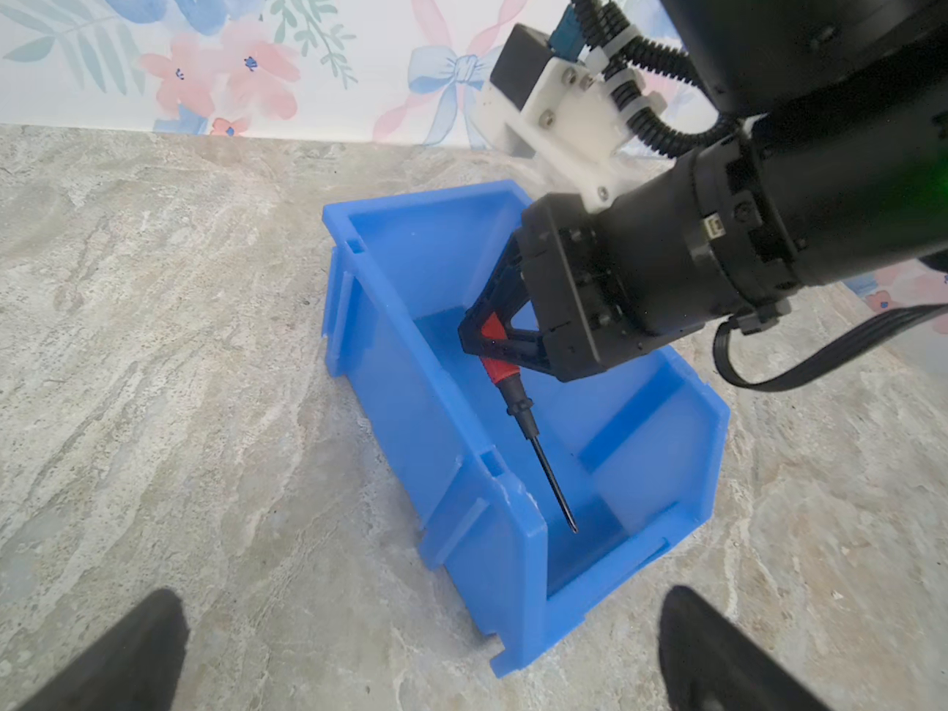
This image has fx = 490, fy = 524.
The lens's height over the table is 0.293 meters.
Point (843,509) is 0.000 meters above the table.
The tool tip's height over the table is 0.192 meters.
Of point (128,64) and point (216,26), point (216,26) is higher.
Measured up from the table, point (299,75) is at 0.052 meters.
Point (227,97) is 0.024 meters above the table.
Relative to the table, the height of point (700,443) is 0.093 meters.
